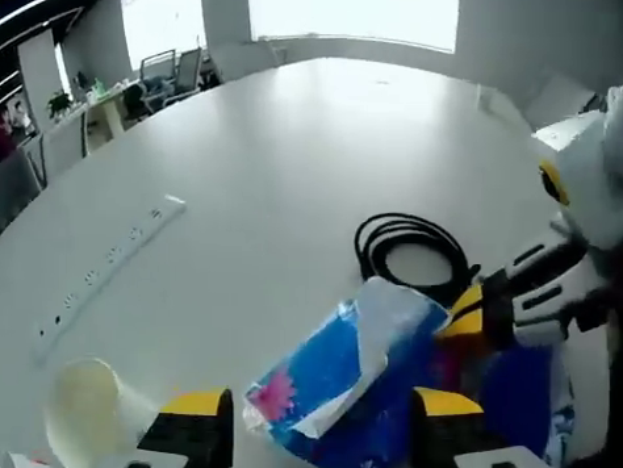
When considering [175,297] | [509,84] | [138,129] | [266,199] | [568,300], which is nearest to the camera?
[568,300]

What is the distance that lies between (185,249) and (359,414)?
0.846ft

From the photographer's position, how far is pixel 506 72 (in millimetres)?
1367

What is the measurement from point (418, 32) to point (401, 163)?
1960 millimetres

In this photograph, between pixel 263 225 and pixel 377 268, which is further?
pixel 263 225

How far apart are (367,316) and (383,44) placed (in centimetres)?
227.7

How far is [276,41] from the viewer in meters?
2.15

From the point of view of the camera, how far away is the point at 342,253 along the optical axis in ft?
0.92

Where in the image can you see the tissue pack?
[341,395]

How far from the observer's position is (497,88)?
1.48m

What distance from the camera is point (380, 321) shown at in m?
0.15

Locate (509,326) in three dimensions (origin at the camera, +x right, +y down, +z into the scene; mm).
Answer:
(117, 53, 128)

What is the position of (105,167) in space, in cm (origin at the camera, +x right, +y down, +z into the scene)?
(-50.6, -17.5, 53.5)

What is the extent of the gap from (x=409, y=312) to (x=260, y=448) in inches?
5.55

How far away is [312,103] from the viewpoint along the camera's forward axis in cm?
67.5

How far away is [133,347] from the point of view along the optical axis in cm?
21.0

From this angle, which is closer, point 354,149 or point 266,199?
point 266,199

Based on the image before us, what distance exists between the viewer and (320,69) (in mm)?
1143
